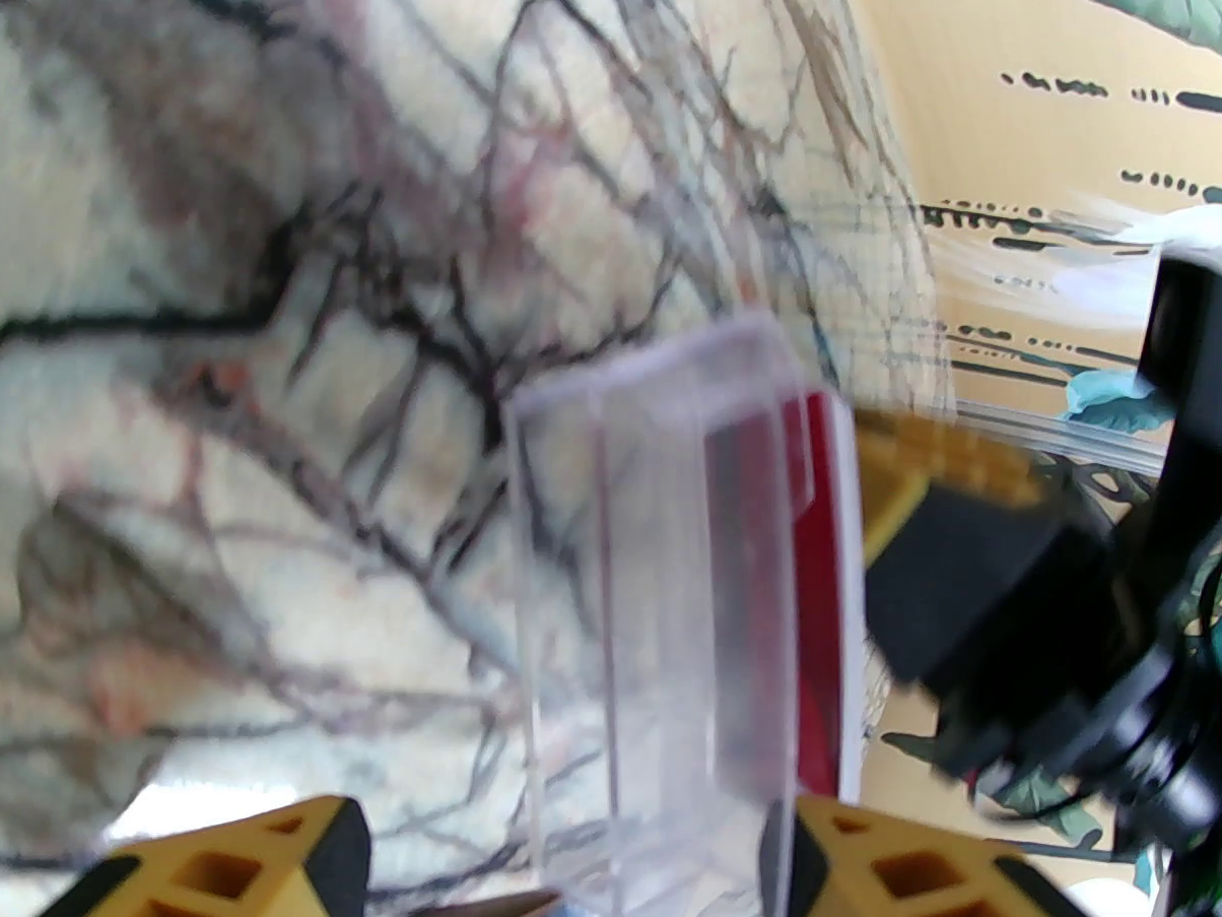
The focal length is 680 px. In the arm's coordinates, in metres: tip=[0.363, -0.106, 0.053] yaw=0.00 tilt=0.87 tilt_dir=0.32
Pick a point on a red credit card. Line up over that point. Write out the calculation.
Red credit card: pixel (829, 605)
Spot straight below the gripper: (350, 698)
Gap right in the image ~ 0.044 m
Gap up in the image ~ 0.025 m
Image right, in the arm's axes = (cos(yaw), sin(yaw)) = (cos(0.00), sin(0.00)) = (1.000, 0.000)
Image up, in the arm's axes = (-sin(yaw), cos(yaw)) = (0.000, 1.000)
Move = gap right * image right + gap up * image up = 0.044 * (1.000, 0.000) + 0.025 * (0.000, 1.000) = (0.044, 0.025) m
Target = tip + move = (0.363, -0.106) + (0.044, 0.025) = (0.407, -0.081) m
Distance to move = sqrt(0.044**2 + 0.025**2) = 0.051 m
Lined up to begin with (within 0.02 m)? 0.051 >= 0.02, so no
